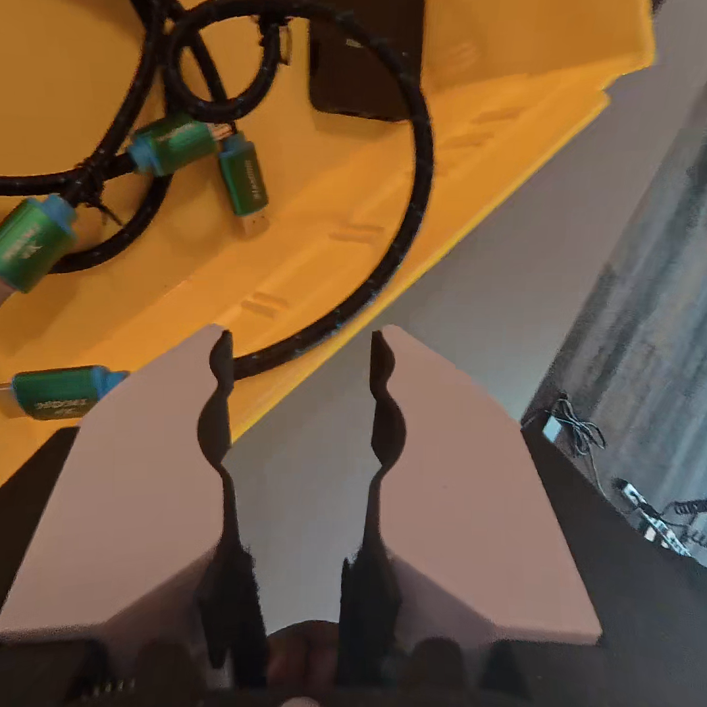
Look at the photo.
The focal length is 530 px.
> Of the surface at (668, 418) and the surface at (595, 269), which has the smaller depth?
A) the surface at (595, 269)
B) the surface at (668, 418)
A
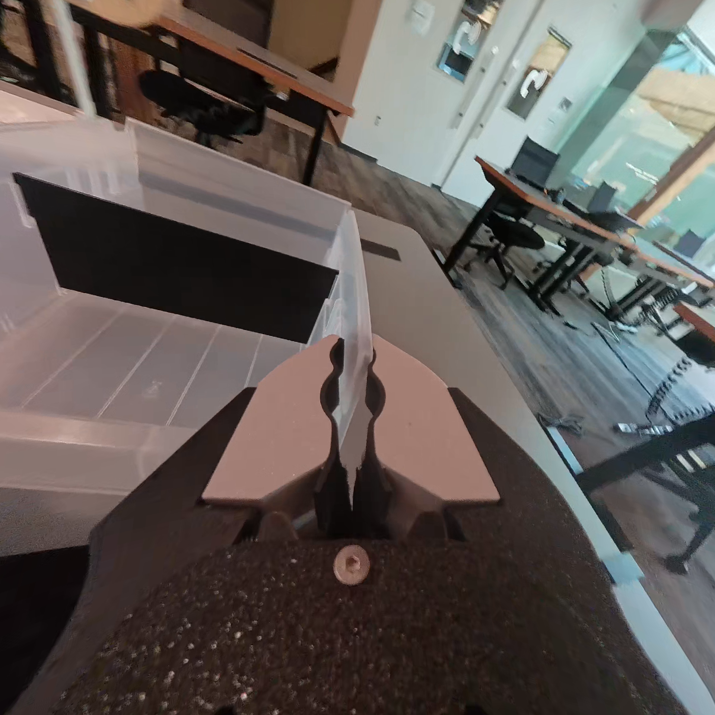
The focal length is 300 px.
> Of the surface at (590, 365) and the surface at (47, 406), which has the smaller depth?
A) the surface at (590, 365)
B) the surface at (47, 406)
B
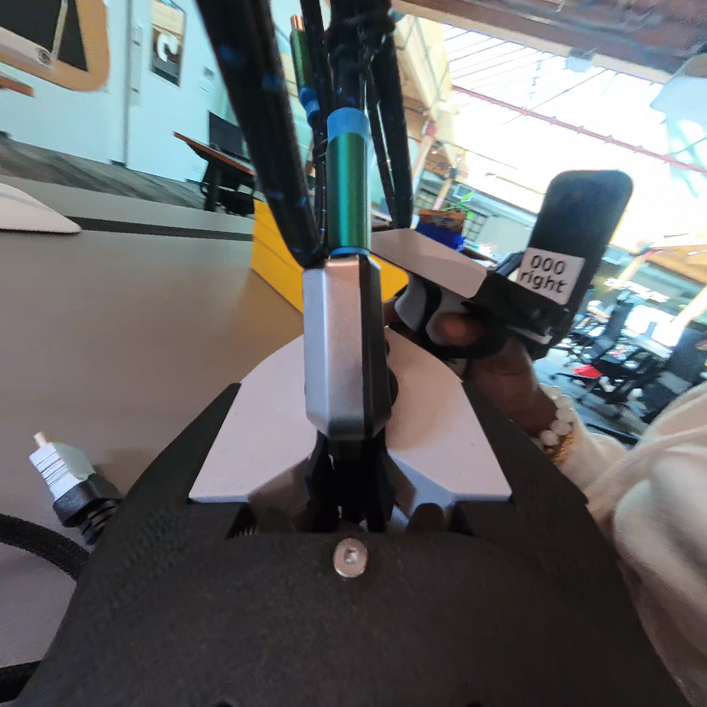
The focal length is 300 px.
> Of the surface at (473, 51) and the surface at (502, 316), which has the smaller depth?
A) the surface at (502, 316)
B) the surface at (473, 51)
A
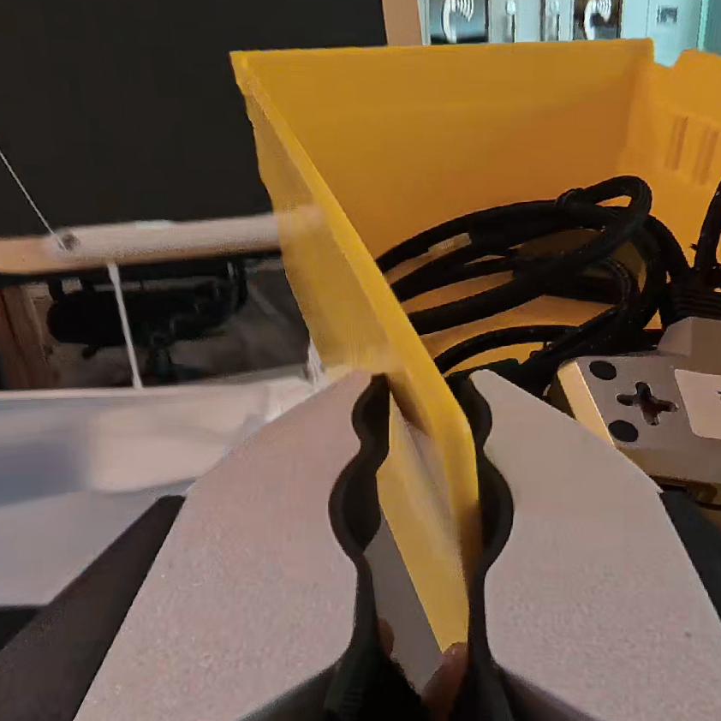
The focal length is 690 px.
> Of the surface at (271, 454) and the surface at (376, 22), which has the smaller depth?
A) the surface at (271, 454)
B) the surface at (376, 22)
A
